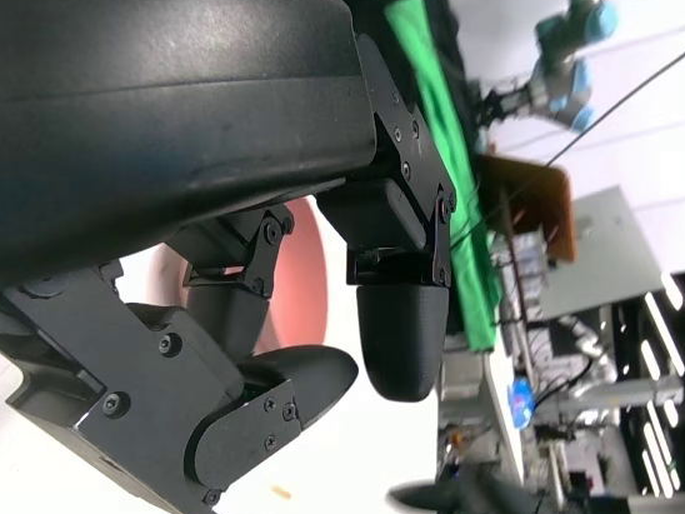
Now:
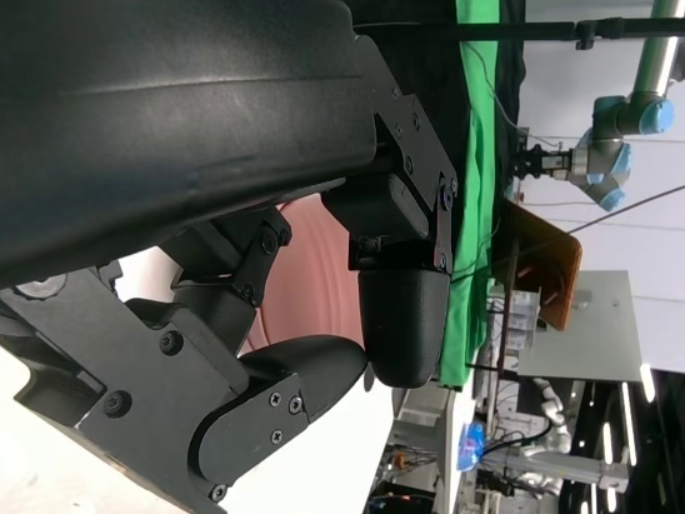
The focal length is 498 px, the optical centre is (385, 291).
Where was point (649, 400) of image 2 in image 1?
[677, 307]
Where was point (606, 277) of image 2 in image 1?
[600, 197]
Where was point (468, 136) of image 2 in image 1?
[421, 98]
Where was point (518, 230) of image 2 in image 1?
[500, 178]
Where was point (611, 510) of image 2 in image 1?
[674, 424]
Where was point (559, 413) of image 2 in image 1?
[595, 345]
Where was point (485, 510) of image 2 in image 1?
[553, 462]
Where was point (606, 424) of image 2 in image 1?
[644, 342]
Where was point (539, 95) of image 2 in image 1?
[479, 40]
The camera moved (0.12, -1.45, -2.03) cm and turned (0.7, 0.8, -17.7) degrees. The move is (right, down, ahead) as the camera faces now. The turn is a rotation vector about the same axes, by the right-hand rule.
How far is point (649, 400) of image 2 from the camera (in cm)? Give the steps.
Same point in image 1: (677, 307)
Lens distortion: small
With the camera's turn undone = (677, 307) rotated by (-0.7, -0.8, 17.7) degrees = (649, 399)
Disparity in y = 399 - 400 = -1 px, too small to triangulate
Depth ~ 514.9 cm
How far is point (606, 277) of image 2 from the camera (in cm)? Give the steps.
Same point in image 1: (600, 197)
Lens distortion: small
With the camera's turn undone = (600, 197) rotated by (-0.7, -0.8, 17.7) degrees = (609, 272)
Disparity in y = 272 - 277 = -5 px, too small to triangulate
Depth ~ 173.4 cm
